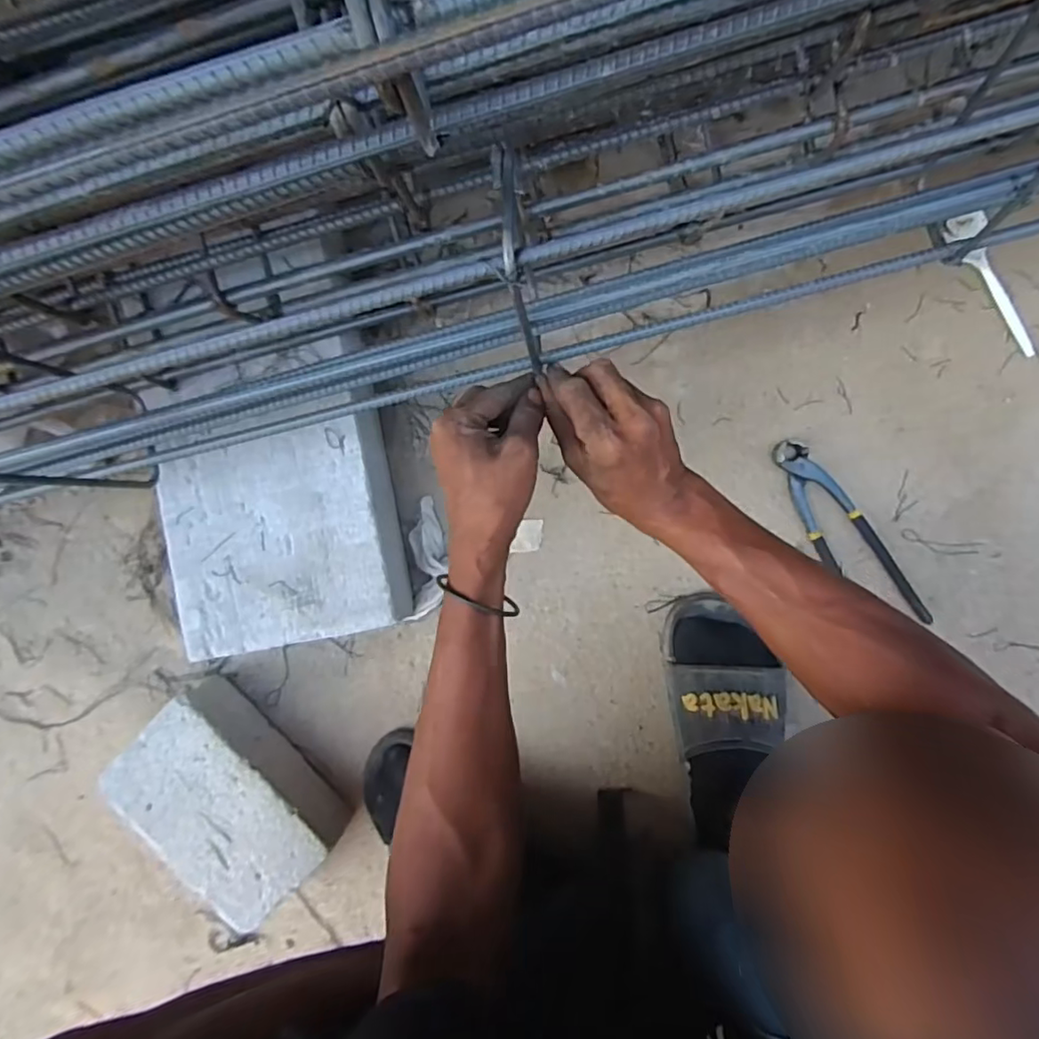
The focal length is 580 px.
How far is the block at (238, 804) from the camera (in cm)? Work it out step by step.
Edges: (147, 723), (305, 880)
Actual span parallel to the image plane ~ 21.8 cm
Apparent span = sqrt((305 - 147)**2 + (880 - 723)**2) = 223 px
Depth = focal length * actual span / apparent span = 580 * 21.8 / 223 = 56.7 cm
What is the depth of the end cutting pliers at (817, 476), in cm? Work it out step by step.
Edges: (802, 445), (923, 623)
Actual span parallel to the image plane ~ 20.5 cm
Apparent span = sqrt((923 - 802)**2 + (623 - 445)**2) = 215 px
Depth = focal length * actual span / apparent span = 580 * 20.5 / 215 = 55.3 cm
